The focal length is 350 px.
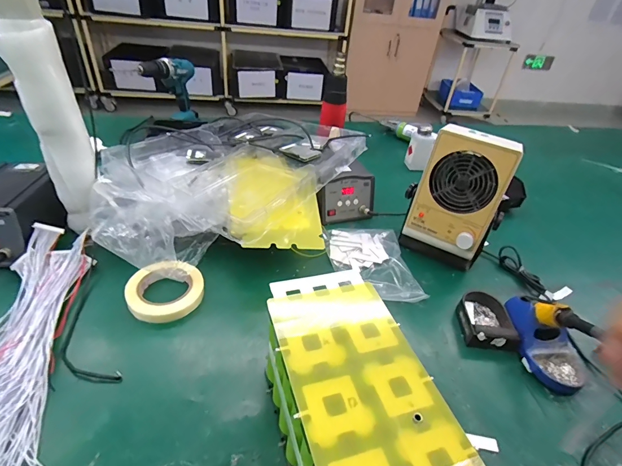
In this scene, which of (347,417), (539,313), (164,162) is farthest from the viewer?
(164,162)

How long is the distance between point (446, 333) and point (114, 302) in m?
0.533

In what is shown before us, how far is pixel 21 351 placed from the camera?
456 mm

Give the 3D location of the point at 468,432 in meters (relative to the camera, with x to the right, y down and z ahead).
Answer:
(0.202, 0.256, 0.450)

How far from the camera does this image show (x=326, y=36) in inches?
95.90

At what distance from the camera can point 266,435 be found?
16.84 inches

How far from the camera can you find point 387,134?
116.0cm

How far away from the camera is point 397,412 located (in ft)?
1.067

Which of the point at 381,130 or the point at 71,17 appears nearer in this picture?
the point at 381,130

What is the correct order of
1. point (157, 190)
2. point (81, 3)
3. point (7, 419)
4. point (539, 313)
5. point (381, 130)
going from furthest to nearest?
1. point (81, 3)
2. point (381, 130)
3. point (157, 190)
4. point (539, 313)
5. point (7, 419)

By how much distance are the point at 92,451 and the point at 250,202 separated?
0.400 m

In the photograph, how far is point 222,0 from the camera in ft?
7.232

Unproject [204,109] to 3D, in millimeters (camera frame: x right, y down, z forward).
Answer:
(-794, -915, 2616)

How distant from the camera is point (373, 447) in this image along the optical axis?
11.80 inches

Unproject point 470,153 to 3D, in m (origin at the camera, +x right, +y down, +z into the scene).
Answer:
(0.270, -0.134, 0.597)

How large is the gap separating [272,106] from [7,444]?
8.422 feet

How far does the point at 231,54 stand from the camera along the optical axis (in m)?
2.479

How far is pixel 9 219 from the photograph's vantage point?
0.551 meters

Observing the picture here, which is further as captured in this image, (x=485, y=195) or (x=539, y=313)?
(x=485, y=195)

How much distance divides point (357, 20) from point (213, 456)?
2.615 meters

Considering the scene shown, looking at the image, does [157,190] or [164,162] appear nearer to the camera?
[157,190]

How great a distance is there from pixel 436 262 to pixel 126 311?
56.4cm

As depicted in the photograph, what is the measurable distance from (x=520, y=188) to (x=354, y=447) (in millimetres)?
788
